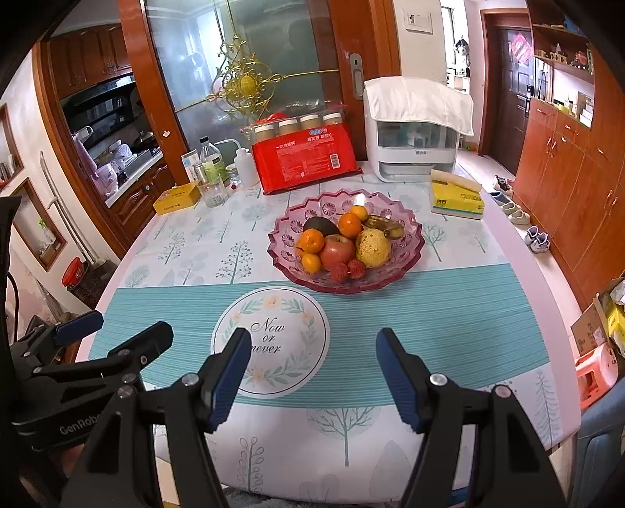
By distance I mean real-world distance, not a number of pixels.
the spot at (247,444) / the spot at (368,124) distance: 74.4 centimetres.
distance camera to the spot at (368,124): 55.3 centimetres.
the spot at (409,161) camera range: 55.6 centimetres.
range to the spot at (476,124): 221.1 centimetres.
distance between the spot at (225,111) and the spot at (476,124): 326.1 centimetres.
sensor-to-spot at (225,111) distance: 66.3 centimetres.
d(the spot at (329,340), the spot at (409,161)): 50.4 centimetres.
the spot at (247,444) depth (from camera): 25.9 centimetres.
